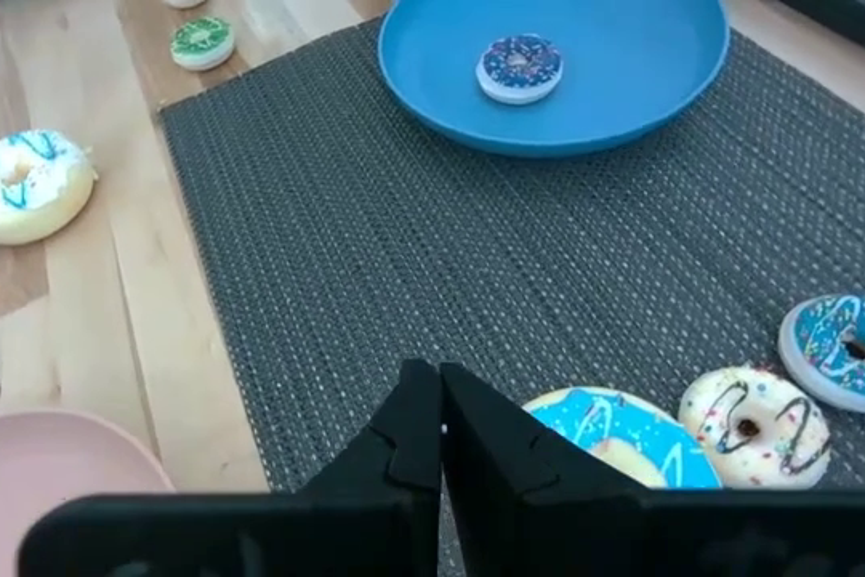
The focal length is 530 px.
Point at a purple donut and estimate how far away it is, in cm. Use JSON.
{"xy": [523, 69], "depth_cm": 31.1}
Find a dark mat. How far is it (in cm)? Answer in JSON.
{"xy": [356, 258], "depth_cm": 28.4}
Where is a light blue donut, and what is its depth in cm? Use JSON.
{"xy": [614, 433], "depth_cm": 19.6}
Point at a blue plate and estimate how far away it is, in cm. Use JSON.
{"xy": [595, 119], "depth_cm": 30.0}
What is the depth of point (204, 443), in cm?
24.4
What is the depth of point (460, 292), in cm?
26.4
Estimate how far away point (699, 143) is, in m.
0.287
